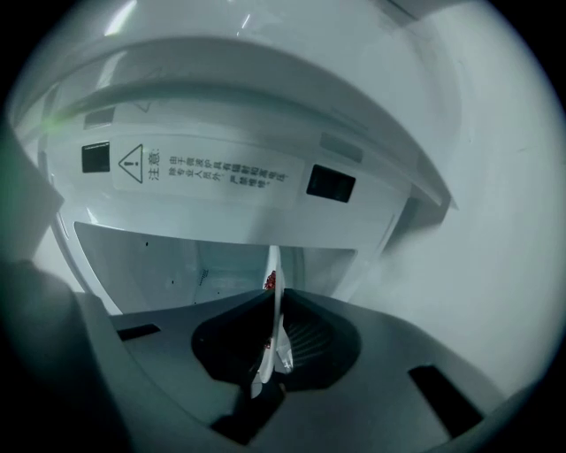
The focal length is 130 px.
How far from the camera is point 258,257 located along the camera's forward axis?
0.376m

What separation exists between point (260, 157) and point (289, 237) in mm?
36

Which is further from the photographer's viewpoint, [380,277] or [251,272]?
[251,272]

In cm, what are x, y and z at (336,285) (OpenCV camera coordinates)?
(4.1, 4.6, 9.3)

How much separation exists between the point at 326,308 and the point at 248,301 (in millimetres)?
49

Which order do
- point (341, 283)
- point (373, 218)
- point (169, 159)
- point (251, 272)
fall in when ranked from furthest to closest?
point (251, 272)
point (341, 283)
point (373, 218)
point (169, 159)

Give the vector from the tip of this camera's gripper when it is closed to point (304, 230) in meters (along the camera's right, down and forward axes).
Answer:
(0.017, -0.051, -0.046)

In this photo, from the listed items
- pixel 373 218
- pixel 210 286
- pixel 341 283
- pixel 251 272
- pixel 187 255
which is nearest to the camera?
pixel 373 218

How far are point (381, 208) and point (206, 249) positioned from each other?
0.381 m

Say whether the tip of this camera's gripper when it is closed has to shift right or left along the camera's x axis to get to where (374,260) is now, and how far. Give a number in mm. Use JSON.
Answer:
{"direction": "right", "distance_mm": 75}

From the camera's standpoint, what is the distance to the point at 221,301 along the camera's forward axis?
0.241 feet

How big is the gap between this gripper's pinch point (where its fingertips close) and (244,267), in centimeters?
30.8

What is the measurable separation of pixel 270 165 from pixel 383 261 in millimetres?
115

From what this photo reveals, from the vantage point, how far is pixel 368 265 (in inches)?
3.43

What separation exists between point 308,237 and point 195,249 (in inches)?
13.19

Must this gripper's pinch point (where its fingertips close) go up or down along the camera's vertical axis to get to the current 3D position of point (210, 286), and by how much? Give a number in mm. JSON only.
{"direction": "down", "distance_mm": 113}

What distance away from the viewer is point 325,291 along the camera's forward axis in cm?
10.4

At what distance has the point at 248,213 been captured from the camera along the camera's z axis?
0.051 m

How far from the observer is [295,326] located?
84 mm

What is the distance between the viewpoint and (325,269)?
10.6cm

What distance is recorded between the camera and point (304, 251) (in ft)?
0.438

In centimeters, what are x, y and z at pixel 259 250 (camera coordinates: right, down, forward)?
(-6.5, 7.0, 36.6)

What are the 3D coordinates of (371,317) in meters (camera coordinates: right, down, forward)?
(0.048, 0.050, 0.056)

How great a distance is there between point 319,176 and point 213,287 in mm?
390

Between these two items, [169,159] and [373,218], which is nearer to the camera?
[169,159]

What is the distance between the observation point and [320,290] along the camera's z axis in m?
0.109

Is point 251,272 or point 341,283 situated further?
point 251,272
